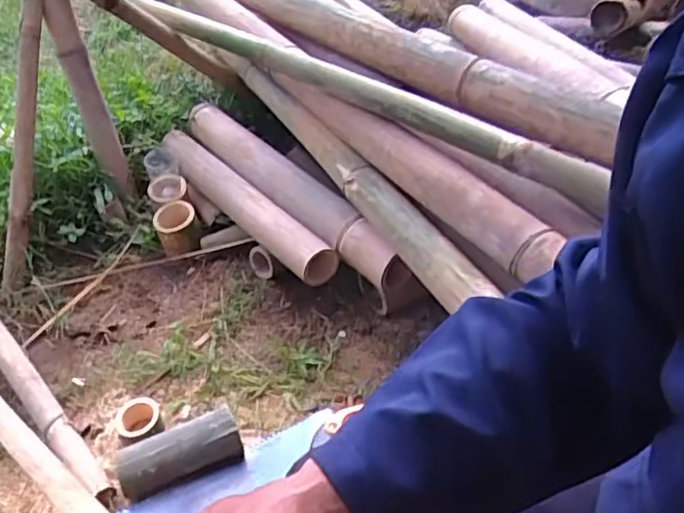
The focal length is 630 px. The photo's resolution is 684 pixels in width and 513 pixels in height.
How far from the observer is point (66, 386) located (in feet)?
3.153

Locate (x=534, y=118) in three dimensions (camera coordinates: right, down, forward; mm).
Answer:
(247, -183, 859)

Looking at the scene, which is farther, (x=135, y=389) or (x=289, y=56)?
(x=289, y=56)

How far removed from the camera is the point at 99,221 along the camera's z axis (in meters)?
1.209

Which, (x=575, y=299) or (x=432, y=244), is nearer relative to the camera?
(x=575, y=299)

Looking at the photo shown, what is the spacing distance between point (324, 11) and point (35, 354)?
0.804 meters

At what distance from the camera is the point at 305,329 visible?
1.023m

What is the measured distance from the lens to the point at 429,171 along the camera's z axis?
0.859m

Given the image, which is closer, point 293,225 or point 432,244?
point 432,244

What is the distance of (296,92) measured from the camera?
1067mm

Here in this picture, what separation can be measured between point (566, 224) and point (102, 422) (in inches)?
27.40

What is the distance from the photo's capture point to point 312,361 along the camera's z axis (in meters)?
0.967

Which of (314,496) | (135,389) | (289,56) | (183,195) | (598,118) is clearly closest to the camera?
(314,496)

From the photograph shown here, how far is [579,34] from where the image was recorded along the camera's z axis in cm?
152.0

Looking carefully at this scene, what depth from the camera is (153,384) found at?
3.114ft

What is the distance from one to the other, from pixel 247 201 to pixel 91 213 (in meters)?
0.379

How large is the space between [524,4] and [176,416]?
1.335 m

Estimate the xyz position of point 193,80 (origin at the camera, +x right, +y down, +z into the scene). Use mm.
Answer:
(-349, -414, 1412)

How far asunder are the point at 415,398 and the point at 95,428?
65.4 centimetres

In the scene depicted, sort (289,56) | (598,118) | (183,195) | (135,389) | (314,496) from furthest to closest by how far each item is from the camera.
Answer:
(183,195) > (289,56) > (135,389) > (598,118) > (314,496)

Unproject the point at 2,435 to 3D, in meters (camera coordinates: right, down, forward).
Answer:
(-0.278, 0.147, 0.486)

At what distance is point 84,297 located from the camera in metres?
1.113

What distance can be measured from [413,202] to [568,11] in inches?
39.09
